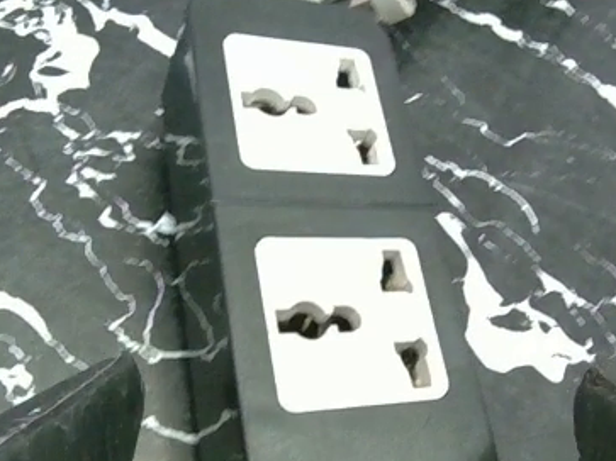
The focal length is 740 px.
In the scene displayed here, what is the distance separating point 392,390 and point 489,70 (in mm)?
158

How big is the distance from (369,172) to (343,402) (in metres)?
0.052

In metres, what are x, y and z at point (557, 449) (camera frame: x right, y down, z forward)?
(0.063, 0.056, 0.177)

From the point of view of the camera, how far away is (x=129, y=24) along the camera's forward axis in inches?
8.45

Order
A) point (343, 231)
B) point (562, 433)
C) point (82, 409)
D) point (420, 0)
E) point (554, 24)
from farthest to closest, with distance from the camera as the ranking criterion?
point (554, 24) > point (420, 0) > point (562, 433) > point (343, 231) > point (82, 409)

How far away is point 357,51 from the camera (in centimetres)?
17.3

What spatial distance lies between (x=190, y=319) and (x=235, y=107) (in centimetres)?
4.5

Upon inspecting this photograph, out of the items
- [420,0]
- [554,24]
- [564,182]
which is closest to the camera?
[564,182]

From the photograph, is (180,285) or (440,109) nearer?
(180,285)

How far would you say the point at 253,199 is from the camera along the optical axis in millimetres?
144

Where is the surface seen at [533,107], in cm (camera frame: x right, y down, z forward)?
(7.9, -4.2, 25.4)

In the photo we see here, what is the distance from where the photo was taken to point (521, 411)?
181mm

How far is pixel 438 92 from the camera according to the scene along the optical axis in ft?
0.793

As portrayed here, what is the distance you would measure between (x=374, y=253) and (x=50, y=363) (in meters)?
0.070

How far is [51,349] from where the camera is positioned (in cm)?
15.4

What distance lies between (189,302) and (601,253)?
135 mm

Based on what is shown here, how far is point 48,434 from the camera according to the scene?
11.0cm

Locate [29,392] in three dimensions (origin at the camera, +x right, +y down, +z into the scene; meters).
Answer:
(-0.055, 0.033, 0.148)

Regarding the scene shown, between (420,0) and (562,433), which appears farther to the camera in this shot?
(420,0)

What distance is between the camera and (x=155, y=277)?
17.1cm

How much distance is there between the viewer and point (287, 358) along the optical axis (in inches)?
5.12

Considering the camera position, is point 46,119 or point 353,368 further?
point 46,119

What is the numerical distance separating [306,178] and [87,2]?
4.02 inches
